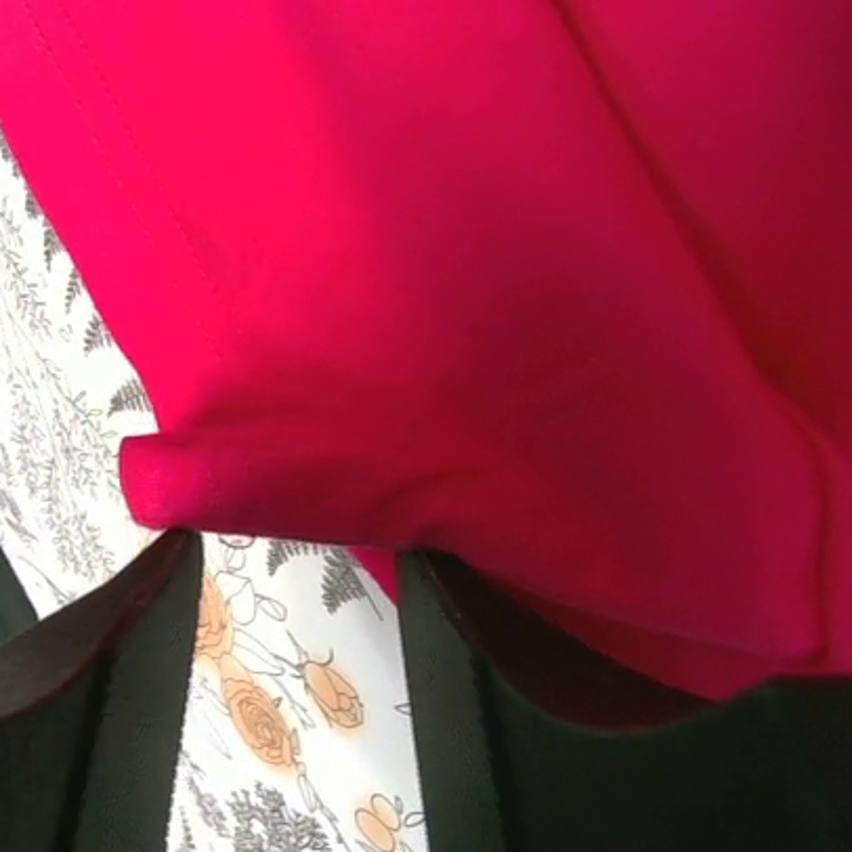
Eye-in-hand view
Sideways move to line up with the red cloth located at (536, 246), please. Answer in a sentence. The lateral move that lines the hand up with the red cloth located at (536, 246) is 3.1 cm right.
From the tips of the fingers, how far forward along the approach axis is the red cloth located at (536, 246)? Answer in a sentence. Looking down the gripper's axis, the fingertips are behind the red cloth located at (536, 246) by 0.6 cm.
Is the floral cloth located at (296, 827) inside 7.5 cm of the manipulator's finger tips? (yes/no) No.
